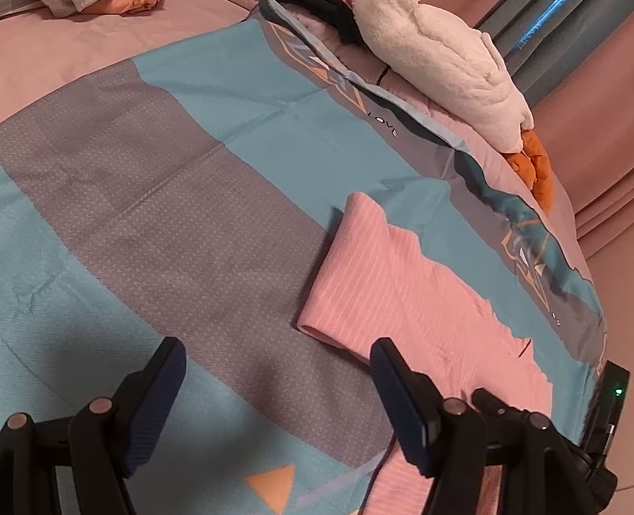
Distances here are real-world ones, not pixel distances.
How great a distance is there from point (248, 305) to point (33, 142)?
21.1cm

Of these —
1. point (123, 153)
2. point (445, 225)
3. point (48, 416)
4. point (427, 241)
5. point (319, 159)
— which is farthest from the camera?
point (445, 225)

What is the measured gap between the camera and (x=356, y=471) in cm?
18.3

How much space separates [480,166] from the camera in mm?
518

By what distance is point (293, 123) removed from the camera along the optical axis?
1.109ft

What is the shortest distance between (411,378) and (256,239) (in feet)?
0.562

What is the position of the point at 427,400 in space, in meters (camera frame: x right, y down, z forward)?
(0.032, 0.039, 0.078)

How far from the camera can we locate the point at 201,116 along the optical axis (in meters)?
0.263

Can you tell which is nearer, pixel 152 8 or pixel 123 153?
pixel 123 153

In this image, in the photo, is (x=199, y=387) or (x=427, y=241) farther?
(x=427, y=241)

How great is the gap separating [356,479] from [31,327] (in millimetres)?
228

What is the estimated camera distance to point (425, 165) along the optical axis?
1.596ft

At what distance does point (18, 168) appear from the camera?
14.1 centimetres

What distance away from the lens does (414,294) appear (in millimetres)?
289

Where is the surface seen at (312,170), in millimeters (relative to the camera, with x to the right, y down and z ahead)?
(-4, -88, 312)

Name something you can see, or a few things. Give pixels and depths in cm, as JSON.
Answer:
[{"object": "blanket", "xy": [127, 213], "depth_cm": 18.4}]

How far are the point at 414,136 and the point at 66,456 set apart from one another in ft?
1.959

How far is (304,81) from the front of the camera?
1.368 feet
